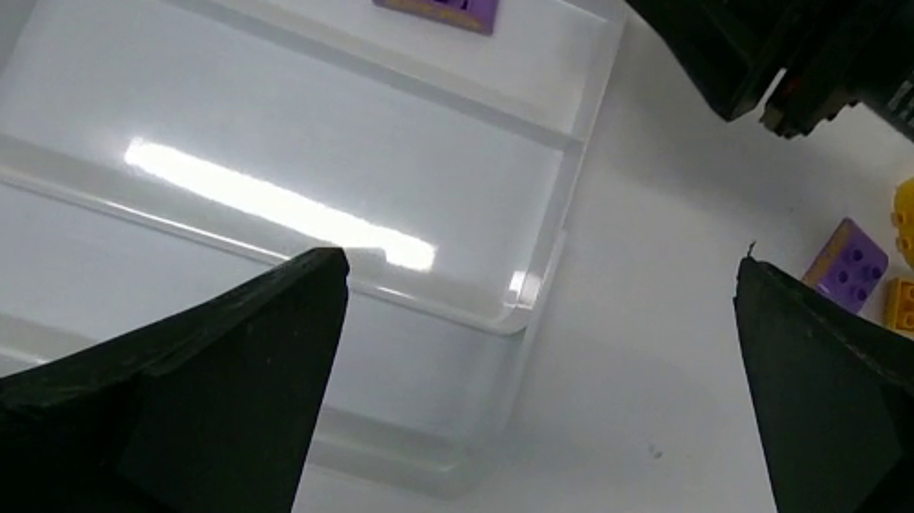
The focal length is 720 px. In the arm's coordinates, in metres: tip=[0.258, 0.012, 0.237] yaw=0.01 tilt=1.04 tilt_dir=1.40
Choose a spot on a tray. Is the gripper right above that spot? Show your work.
Tray: at (206, 109)
Where the gripper would land: (425, 278)
Offset right in the image ≈ -0.106 m
Offset up in the image ≈ 0.079 m
Image right, in the arm's axes = (cos(yaw), sin(yaw)) = (cos(0.01), sin(0.01)) = (1.000, 0.010)
Image up, in the arm's axes = (-sin(yaw), cos(yaw)) = (-0.010, 1.000)
Move = offset right × image right + offset up × image up = -0.106 × (1.000, 0.010) + 0.079 × (-0.010, 1.000) = (-0.107, 0.078) m
Goal = tip + move = (0.258, 0.012) + (-0.107, 0.078) = (0.151, 0.090) m
Distance to move = √((-0.107)² + 0.078²) = 0.132 m
Lined up (within 0.02 m)? 0.132 ≥ 0.02, so no
